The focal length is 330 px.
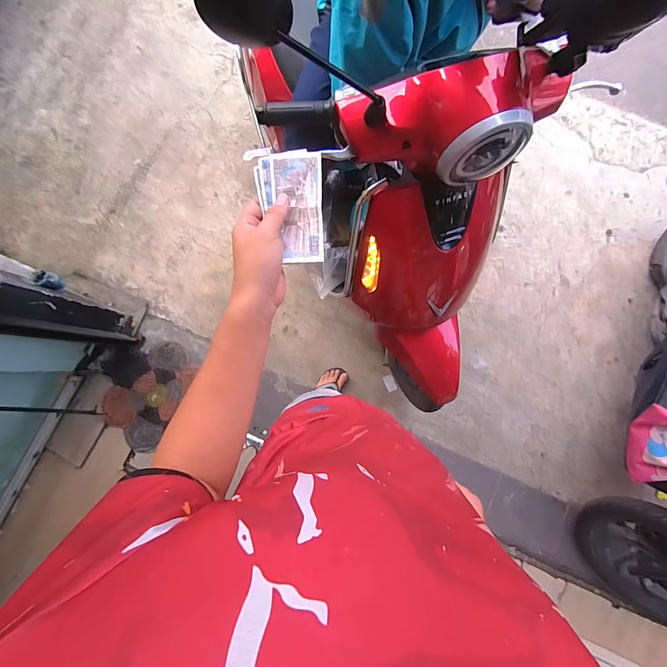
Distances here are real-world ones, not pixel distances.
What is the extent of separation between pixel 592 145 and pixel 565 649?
2115mm

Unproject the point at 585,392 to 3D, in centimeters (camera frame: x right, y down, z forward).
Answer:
(107.6, 25.2, 142.8)

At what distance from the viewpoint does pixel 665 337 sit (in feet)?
4.002

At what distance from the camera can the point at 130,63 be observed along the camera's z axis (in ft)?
5.457

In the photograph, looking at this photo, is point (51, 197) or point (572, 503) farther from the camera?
point (51, 197)

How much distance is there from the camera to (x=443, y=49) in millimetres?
684

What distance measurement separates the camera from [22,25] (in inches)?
67.33

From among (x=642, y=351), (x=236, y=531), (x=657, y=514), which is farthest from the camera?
(x=642, y=351)

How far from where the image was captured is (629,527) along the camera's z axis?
1199 millimetres

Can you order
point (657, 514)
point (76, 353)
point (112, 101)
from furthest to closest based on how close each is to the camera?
point (112, 101) → point (76, 353) → point (657, 514)

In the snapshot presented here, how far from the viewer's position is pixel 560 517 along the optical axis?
4.423 ft

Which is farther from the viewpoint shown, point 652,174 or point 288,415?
point 652,174

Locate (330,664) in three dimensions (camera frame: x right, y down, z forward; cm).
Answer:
(-0.1, 14.7, 14.8)

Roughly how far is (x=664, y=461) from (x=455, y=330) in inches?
29.39

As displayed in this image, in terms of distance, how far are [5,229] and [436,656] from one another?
2164mm

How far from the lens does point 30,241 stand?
5.044ft

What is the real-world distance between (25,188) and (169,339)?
980 mm

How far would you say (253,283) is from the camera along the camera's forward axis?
0.379m

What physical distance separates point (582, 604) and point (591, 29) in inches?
71.25

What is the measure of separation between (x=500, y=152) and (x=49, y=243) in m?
1.862

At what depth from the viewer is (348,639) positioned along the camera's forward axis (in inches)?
6.20

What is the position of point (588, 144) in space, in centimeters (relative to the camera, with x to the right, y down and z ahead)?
(123.7, -91.4, 161.7)

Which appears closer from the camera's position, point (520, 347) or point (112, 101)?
point (520, 347)
